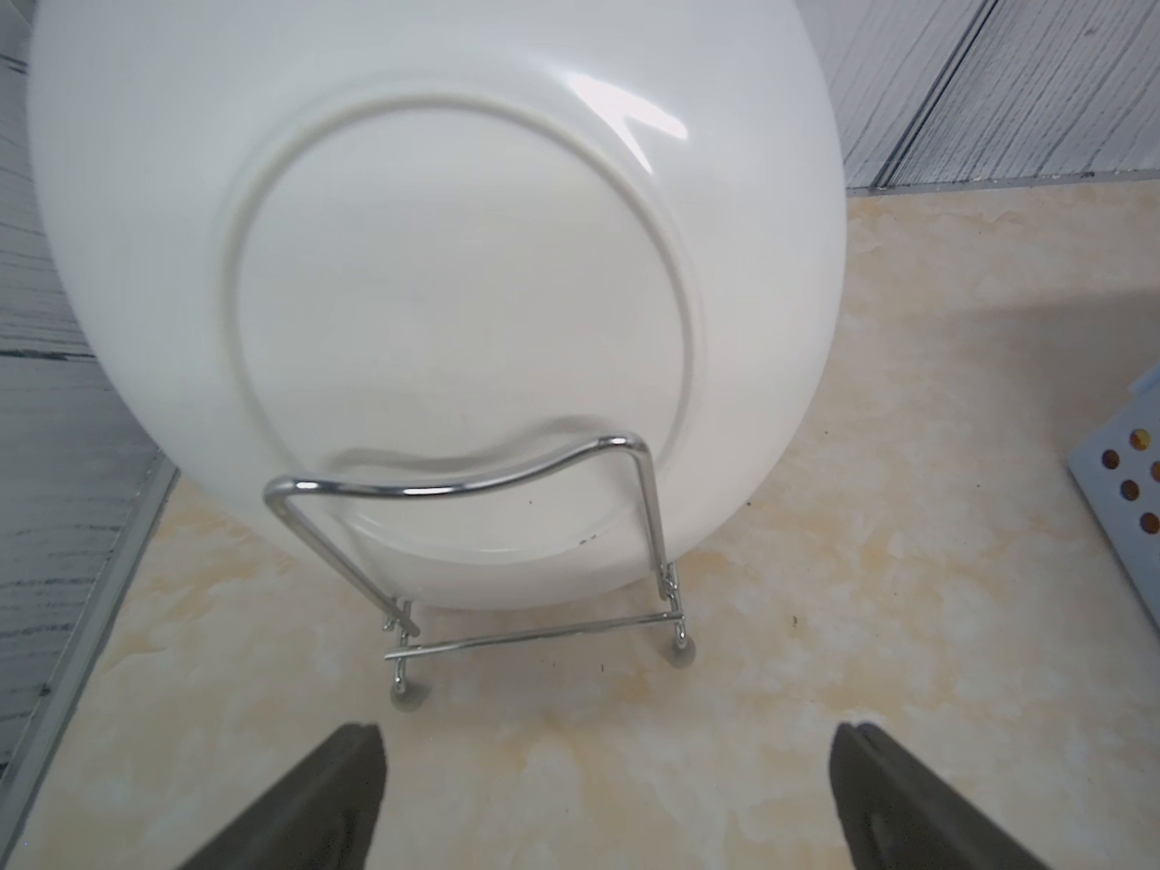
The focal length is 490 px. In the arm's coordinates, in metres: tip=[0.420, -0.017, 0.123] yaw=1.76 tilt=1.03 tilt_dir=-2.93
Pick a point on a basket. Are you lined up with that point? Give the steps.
Basket: pixel (1148, 466)
Where the gripper would land if lowered straight down: (603, 763)
Offset right in the image ≈ 0.226 m
Offset up in the image ≈ 0.096 m
Image right, in the arm's axes = (cos(yaw), sin(yaw)) = (cos(1.76), sin(1.76)) = (-0.188, 0.982)
Image up, in the arm's axes = (-sin(yaw), cos(yaw)) = (-0.982, -0.188)
Move = offset right × image right + offset up × image up = 0.226 × (-0.188, 0.982) + 0.096 × (-0.982, -0.188) = (-0.137, 0.204) m
New position = tip + move = (0.420, -0.017) + (-0.137, 0.204) = (0.283, 0.187) m
Length of the move = √((-0.137)² + 0.204²) = 0.246 m
Lined up (within 0.02 m)? 0.246 ≥ 0.02, so no
